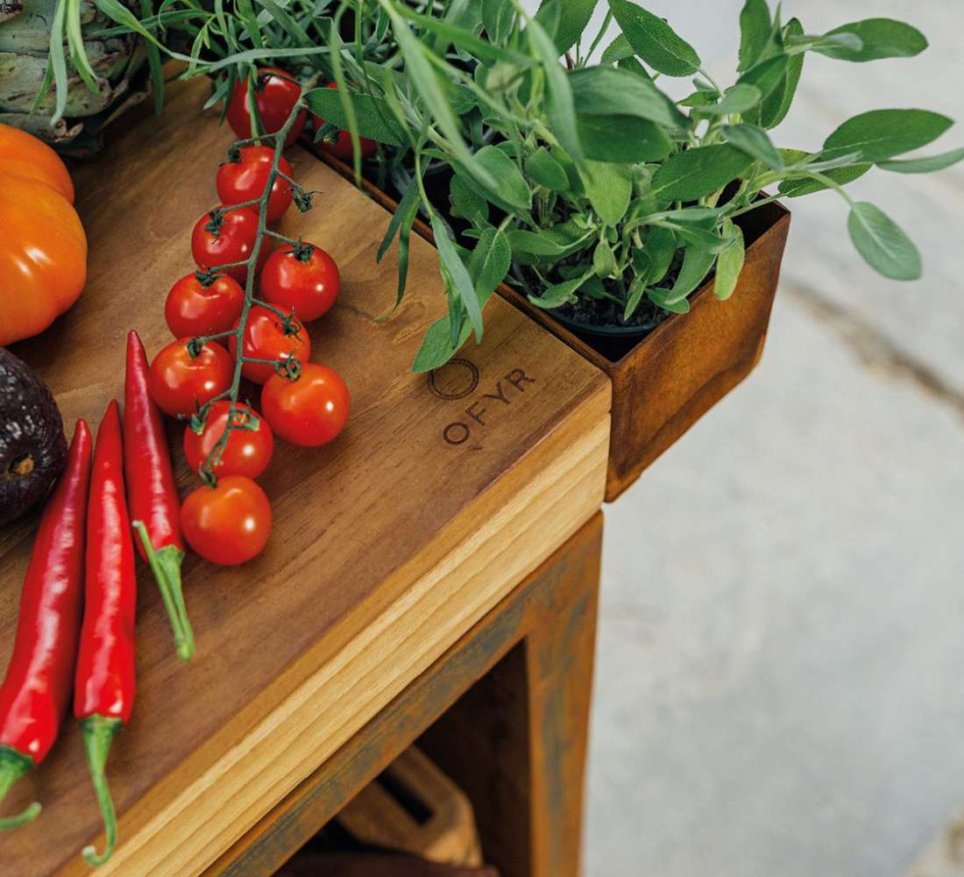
If I'm looking through this camera, how far away is the vine of cherry tomatoes? [cm] 64.0cm
Please tell me the depth of the red tomato at 228,520 as seen from the camera. [cm] 59.3cm
Width of the red tomato at 228,520 please. [cm] 2.9cm
